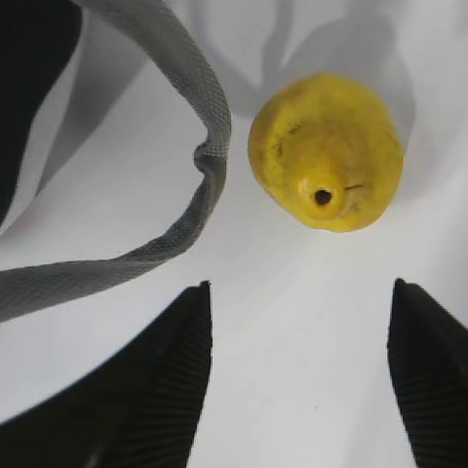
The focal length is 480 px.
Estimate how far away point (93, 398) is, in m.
0.072
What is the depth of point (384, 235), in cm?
26.0
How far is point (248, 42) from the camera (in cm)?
27.3
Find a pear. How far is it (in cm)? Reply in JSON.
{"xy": [327, 150], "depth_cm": 18.3}
